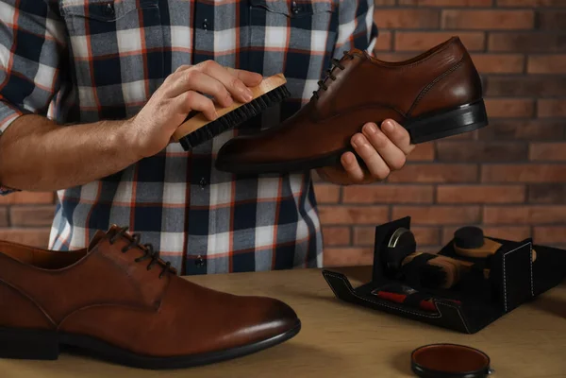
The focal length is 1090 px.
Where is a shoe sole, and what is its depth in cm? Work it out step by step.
Location: (414, 128)
Edge pixels: (220, 170), (486, 113)
Size in pixels = √((486 - 220)² + (170 - 113)²) = 272 px
Real size ≈ 29.5 cm
Distance = focal length · real size / size in pixels = 1090 · 29.5 / 272 = 118.2 cm
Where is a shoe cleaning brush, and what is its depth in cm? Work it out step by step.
Location: (231, 113)
Edge pixels: (174, 141), (286, 82)
Size in pixels = √((286 - 174)² + (141 - 82)²) = 127 px
Real size ≈ 12.9 cm
Distance = focal length · real size / size in pixels = 1090 · 12.9 / 127 = 110.7 cm
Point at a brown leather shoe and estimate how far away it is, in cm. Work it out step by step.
Location: (361, 101)
Edge pixels: (216, 162), (476, 73)
Size in pixels = √((476 - 216)² + (162 - 73)²) = 275 px
Real size ≈ 29.9 cm
Distance = focal length · real size / size in pixels = 1090 · 29.9 / 275 = 118.5 cm
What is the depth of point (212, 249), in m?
1.281
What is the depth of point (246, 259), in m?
1.303
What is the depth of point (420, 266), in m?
1.119
